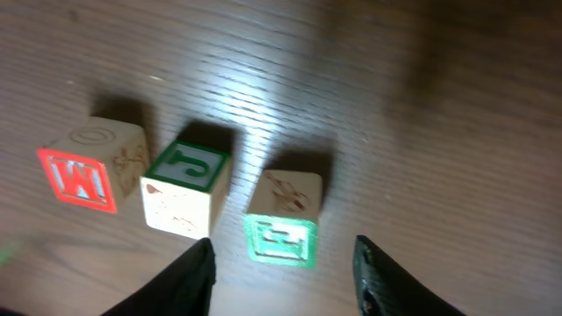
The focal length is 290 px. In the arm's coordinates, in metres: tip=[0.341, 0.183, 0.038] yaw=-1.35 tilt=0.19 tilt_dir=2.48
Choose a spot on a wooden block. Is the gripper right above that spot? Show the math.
Wooden block: at (186, 180)
Where the gripper would land: (286, 213)
Offset right in the picture ≈ -0.042 m
Offset up in the picture ≈ 0.010 m
Picture right, in the arm's axes = (cos(yaw), sin(yaw)) = (cos(-1.35), sin(-1.35)) = (0.219, -0.976)
Picture up, in the arm's axes = (-sin(yaw), cos(yaw)) = (0.976, 0.219)
Move = offset right · picture right + offset up · picture up = -0.042 · (0.219, -0.976) + 0.010 · (0.976, 0.219) = (0.001, 0.043) m
New position = tip + move = (0.341, 0.183) + (0.001, 0.043) = (0.342, 0.226) m
Distance to move = √(0.001² + 0.043²) = 0.043 m
Lined up (within 0.02 m)? 0.043 ≥ 0.02, so no
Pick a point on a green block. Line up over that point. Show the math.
Green block: at (282, 237)
Where the gripper would land: (286, 213)
Offset right in the picture ≈ -0.001 m
Offset up in the picture ≈ -0.010 m
Picture right, in the arm's axes = (cos(yaw), sin(yaw)) = (cos(-1.35), sin(-1.35)) = (0.219, -0.976)
Picture up, in the arm's axes = (-sin(yaw), cos(yaw)) = (0.976, 0.219)
Move = offset right · picture right + offset up · picture up = -0.001 · (0.219, -0.976) + (-0.010) · (0.976, 0.219) = (-0.010, -0.001) m
New position = tip + move = (0.341, 0.183) + (-0.010, -0.001) = (0.331, 0.182) m
Distance to move = √((-0.010)² + (-0.001)²) = 0.010 m
Lined up before the move (within 0.02 m)? 0.010 < 0.02, so yes
